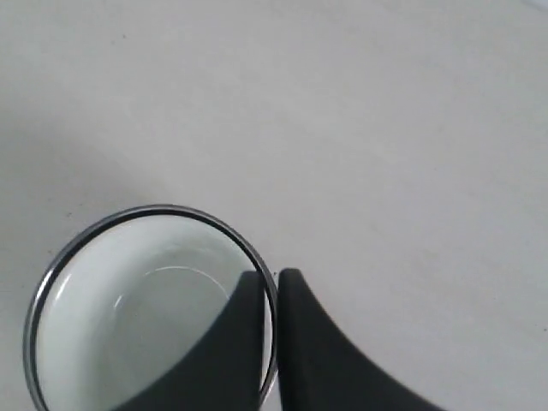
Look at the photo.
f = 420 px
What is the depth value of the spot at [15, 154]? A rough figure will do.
Approximately 33 centimeters.
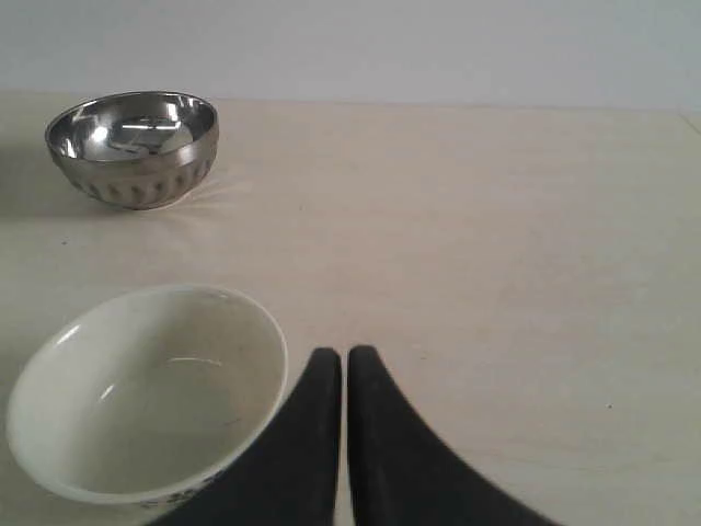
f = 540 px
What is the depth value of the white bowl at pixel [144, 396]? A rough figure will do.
Approximately 31 centimeters.
